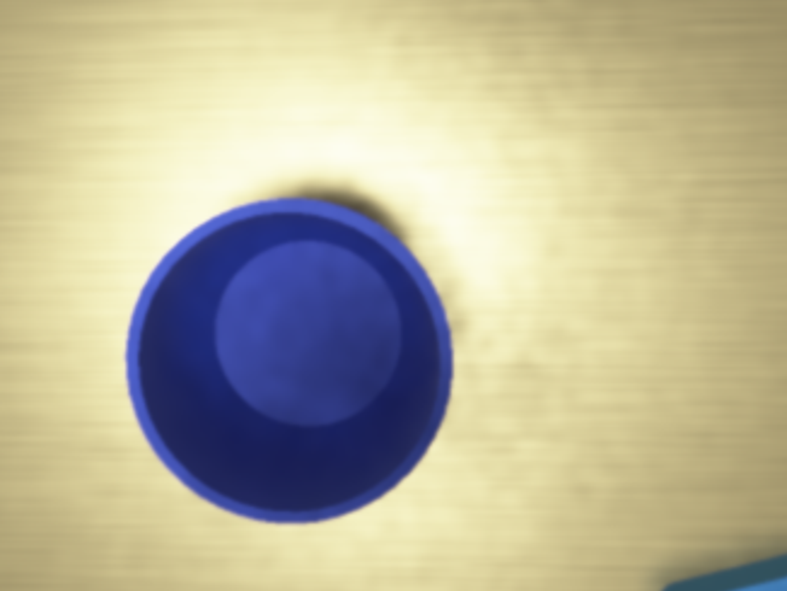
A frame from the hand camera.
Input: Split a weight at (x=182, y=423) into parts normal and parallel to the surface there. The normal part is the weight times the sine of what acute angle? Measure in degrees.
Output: 5 deg
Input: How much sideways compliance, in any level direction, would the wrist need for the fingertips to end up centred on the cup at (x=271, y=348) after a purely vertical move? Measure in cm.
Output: 4.7 centimeters
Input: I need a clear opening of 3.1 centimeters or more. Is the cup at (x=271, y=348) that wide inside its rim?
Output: yes
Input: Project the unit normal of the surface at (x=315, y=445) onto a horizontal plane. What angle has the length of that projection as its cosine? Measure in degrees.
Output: 20 deg
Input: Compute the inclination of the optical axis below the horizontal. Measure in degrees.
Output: 84 deg
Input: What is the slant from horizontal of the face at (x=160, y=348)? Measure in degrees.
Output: 85 deg
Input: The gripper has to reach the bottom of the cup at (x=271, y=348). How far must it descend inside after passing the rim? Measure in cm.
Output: 5.1 centimeters
